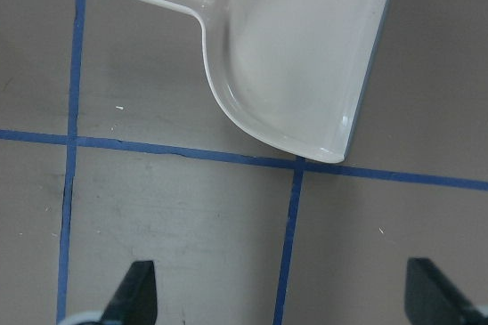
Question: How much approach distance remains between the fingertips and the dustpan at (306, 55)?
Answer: Approx. 282 mm.

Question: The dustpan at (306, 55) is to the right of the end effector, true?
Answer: Yep.

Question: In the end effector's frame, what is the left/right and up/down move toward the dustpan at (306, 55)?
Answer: 39 mm right, 88 mm up.

